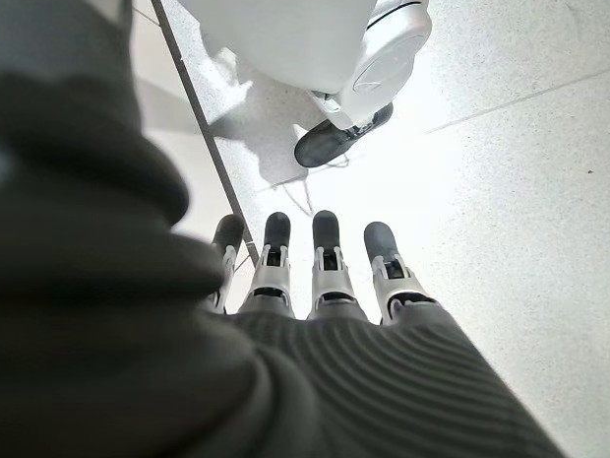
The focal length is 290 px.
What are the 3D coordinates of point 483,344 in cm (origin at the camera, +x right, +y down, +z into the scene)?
(32.1, 20.9, 55.4)

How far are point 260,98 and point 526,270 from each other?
54.0 centimetres

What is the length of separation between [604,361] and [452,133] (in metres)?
0.490

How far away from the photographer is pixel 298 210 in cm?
53.4

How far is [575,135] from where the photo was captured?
1.585ft

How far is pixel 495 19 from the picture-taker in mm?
463

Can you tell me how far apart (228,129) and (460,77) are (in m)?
0.385

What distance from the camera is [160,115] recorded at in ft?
1.246

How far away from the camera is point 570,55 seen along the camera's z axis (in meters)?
0.463

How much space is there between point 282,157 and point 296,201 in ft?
0.271

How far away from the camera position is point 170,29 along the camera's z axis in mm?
476

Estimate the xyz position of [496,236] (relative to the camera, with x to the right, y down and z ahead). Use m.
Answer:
(0.320, 0.013, 0.519)

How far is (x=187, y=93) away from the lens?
471 mm

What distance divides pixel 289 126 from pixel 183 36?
0.236 meters

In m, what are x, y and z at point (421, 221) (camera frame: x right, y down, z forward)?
(0.199, -0.014, 0.522)

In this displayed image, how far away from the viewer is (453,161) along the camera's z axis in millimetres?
502

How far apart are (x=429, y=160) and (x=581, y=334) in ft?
1.331

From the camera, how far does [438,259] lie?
20.96 inches
